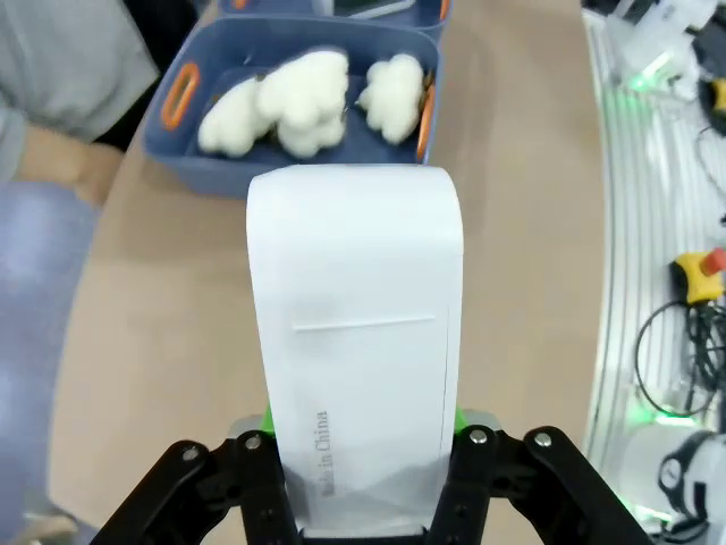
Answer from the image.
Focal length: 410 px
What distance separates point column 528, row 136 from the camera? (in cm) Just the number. 45.8
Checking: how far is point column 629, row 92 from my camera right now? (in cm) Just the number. 65.8
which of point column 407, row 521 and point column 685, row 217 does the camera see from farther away point column 685, row 217
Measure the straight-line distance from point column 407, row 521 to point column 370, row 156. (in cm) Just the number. 38.8
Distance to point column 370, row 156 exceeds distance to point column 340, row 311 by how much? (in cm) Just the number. 34.6
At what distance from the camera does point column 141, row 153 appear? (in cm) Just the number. 44.8
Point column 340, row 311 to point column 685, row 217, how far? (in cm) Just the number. 80.6
